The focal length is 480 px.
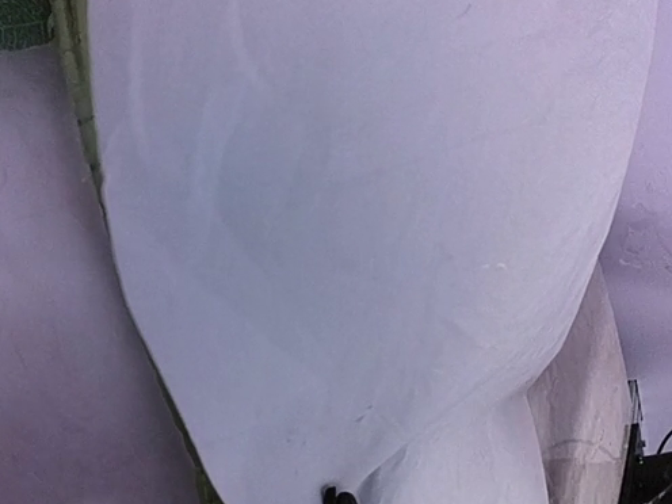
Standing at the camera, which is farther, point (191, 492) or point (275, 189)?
point (275, 189)

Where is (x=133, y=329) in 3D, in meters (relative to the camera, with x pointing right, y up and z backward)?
(-0.043, -0.016, -0.096)

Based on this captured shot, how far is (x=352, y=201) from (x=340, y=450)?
2.83 inches

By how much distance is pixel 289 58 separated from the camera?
0.126 meters

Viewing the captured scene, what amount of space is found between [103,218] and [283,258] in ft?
0.151

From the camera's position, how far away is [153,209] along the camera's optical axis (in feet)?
0.323

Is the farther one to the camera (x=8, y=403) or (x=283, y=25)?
(x=283, y=25)

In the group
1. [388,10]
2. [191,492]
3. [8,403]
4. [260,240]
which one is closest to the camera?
[8,403]

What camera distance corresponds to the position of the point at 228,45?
112mm

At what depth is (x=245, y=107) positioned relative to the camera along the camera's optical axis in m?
0.117

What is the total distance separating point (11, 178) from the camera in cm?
8.3

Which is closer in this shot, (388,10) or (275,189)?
(275,189)

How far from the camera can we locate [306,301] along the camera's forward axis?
12.4cm

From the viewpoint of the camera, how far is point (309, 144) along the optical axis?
132mm

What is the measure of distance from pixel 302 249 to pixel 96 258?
0.176 ft

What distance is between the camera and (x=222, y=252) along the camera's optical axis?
0.108 meters

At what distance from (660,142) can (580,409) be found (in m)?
0.459

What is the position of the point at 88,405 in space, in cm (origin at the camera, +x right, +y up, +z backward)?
(-4.9, -3.0, -8.3)

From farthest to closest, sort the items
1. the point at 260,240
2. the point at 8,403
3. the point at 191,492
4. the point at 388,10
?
the point at 388,10 > the point at 260,240 > the point at 191,492 > the point at 8,403

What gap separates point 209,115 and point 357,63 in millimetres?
58

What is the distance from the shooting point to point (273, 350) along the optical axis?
0.111m

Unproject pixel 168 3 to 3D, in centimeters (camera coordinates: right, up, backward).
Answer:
(-3.9, 6.0, -10.0)

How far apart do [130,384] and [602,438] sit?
45.2 centimetres
